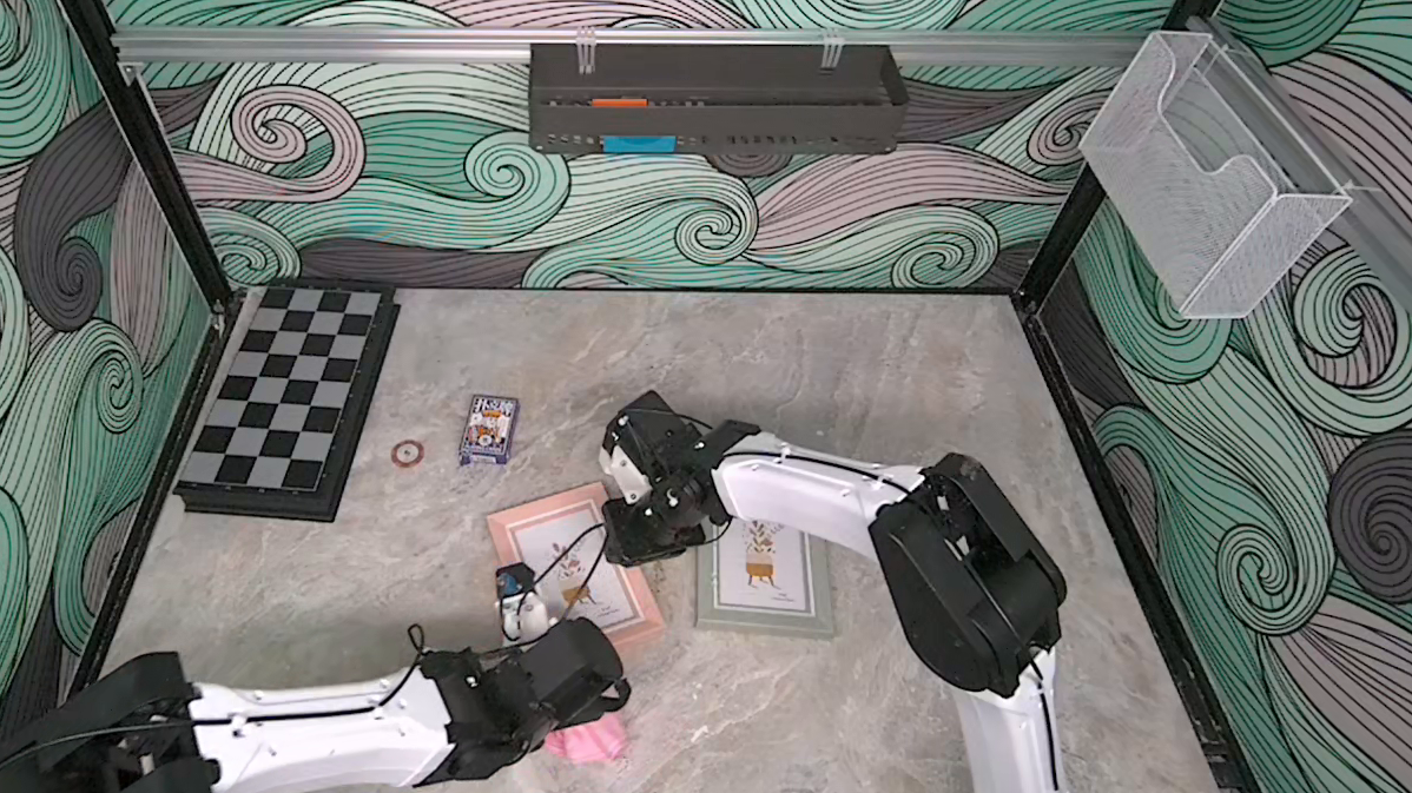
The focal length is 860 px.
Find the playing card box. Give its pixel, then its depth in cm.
(487, 440), 105.1 cm
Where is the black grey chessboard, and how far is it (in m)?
(276, 430), 1.038 m
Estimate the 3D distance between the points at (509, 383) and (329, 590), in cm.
34.9
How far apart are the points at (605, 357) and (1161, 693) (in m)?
0.720
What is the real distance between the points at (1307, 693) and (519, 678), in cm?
75.4
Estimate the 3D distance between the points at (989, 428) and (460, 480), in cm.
67.2
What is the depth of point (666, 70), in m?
0.973
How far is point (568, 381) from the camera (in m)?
1.136
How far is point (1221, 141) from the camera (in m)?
0.783
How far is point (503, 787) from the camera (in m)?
0.815
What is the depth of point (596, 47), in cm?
95.6
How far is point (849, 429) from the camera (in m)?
1.091
